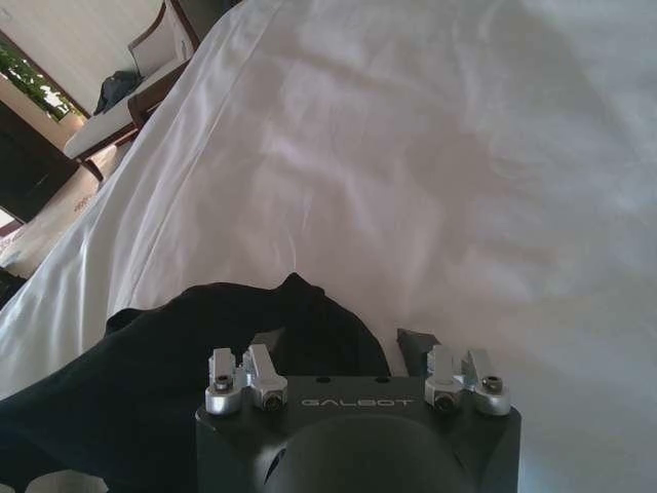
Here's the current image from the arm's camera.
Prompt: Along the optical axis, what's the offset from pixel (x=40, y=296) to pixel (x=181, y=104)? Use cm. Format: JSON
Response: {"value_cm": 33.4}

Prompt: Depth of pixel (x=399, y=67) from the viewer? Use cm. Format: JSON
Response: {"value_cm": 38.0}

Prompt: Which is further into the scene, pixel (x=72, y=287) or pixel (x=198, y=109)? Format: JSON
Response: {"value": "pixel (x=198, y=109)"}

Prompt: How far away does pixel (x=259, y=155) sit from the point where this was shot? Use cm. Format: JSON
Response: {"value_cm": 42.7}

